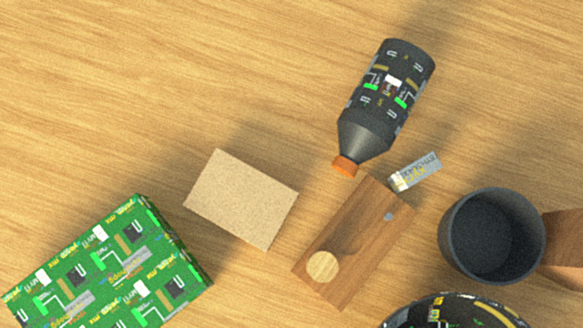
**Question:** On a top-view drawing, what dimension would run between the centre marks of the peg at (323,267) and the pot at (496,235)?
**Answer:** roughly 18.7 cm

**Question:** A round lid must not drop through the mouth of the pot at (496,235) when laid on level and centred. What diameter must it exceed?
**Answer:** roughly 9.7 cm

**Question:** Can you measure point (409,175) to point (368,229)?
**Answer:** roughly 8.5 cm

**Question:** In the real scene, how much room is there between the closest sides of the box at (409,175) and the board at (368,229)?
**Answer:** roughly 0.4 cm

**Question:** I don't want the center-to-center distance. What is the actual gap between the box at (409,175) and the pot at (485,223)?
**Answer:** roughly 3.9 cm

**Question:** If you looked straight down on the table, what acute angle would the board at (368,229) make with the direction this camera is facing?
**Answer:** roughly 37 deg

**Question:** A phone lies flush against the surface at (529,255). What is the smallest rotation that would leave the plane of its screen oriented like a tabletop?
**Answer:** roughly 86 deg

